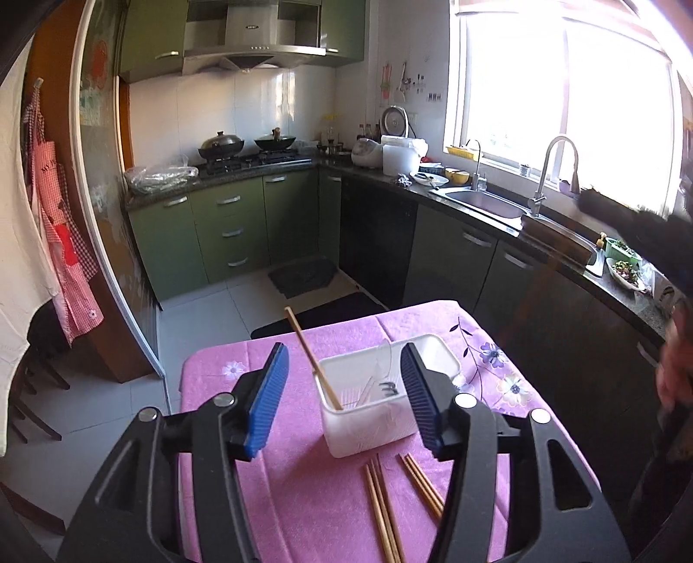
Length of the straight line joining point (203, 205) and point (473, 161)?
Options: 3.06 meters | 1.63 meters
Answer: 1.63 meters
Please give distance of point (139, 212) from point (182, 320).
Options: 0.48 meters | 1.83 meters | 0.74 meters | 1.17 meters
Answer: 0.74 meters
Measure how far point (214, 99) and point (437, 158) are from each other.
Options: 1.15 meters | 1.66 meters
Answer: 1.66 meters
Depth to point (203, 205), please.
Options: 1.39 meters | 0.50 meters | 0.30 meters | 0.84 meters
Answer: 1.39 meters
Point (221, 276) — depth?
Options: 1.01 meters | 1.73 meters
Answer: 1.73 meters
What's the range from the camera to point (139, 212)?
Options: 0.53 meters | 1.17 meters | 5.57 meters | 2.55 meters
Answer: 1.17 meters
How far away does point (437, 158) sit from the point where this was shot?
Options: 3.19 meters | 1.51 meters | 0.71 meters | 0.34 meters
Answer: 1.51 meters
